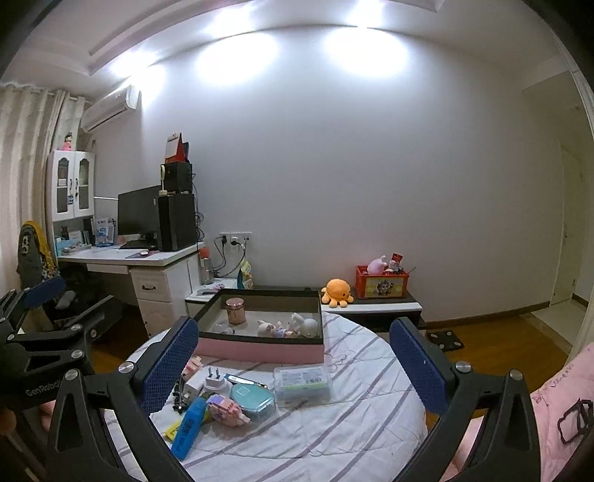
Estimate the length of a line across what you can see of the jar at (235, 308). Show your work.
Physical size ≈ 6.4 cm
Endpoints: (234, 298), (237, 324)
Size in pixels = sqrt((237 - 234)^2 + (324 - 298)^2) = 26 px
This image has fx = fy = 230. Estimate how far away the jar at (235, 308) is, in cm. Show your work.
Depth = focal length * physical size / size in pixels = 230 * 6.4 / 26 = 56.6 cm
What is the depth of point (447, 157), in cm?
128.6
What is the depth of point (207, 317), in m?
0.510
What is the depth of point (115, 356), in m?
1.194
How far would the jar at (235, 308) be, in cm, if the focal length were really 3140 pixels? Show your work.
Depth = focal length * physical size / size in pixels = 3140 * 6.4 / 26 = 772.9 cm
